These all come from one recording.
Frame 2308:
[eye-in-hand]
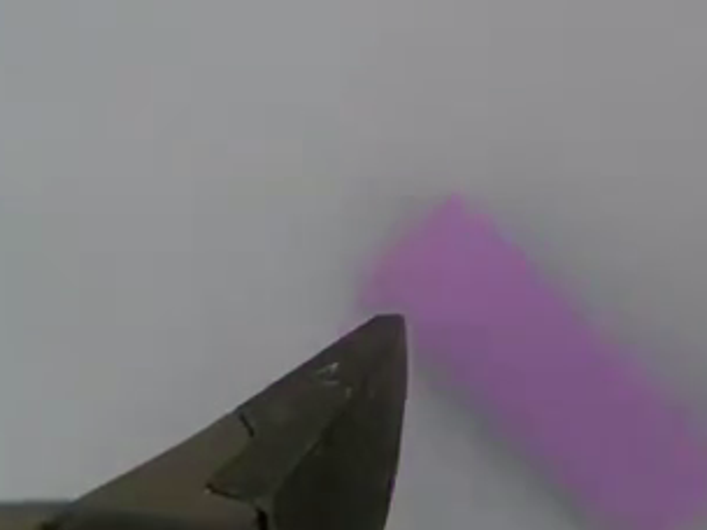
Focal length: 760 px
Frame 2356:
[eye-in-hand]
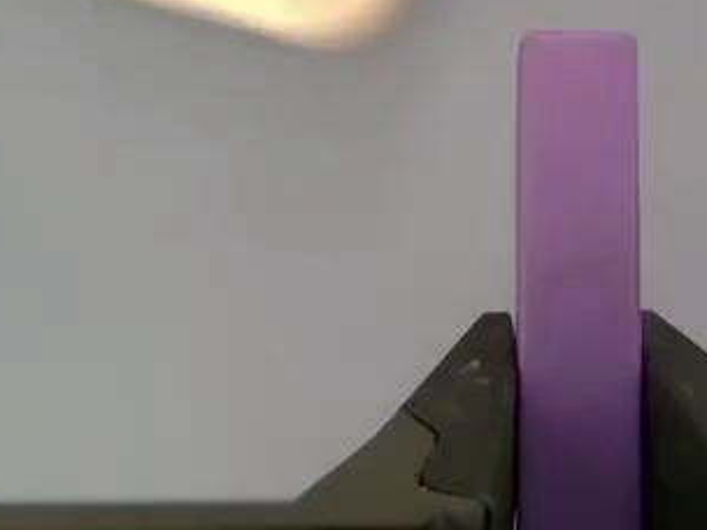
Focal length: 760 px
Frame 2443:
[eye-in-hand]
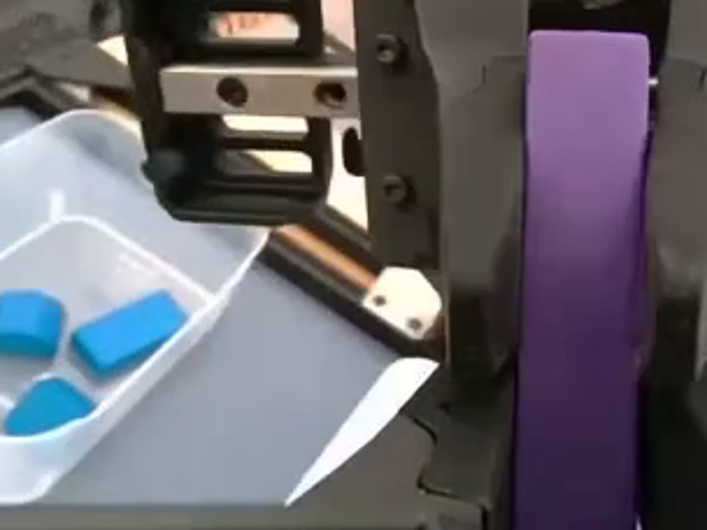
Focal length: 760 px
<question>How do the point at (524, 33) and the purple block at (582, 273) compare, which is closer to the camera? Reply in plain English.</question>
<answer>the purple block at (582, 273)</answer>
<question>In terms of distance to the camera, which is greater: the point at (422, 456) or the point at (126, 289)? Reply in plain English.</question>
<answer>The point at (126, 289) is further away.</answer>
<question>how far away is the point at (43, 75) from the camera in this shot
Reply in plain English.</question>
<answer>About 561 mm.</answer>
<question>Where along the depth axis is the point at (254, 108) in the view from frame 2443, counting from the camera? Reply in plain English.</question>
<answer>About 152 mm from the camera.</answer>
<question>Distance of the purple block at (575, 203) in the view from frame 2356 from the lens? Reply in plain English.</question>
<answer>The camera is 85 mm from the purple block at (575, 203) in the view from frame 2356.</answer>
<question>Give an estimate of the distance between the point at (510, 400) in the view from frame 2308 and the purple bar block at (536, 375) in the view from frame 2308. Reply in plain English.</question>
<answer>Best guess: 7 mm.</answer>
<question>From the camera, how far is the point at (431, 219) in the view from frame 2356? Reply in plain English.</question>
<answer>About 189 mm.</answer>
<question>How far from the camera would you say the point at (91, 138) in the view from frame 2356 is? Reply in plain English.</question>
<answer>It's roughly 204 mm from the lens.</answer>
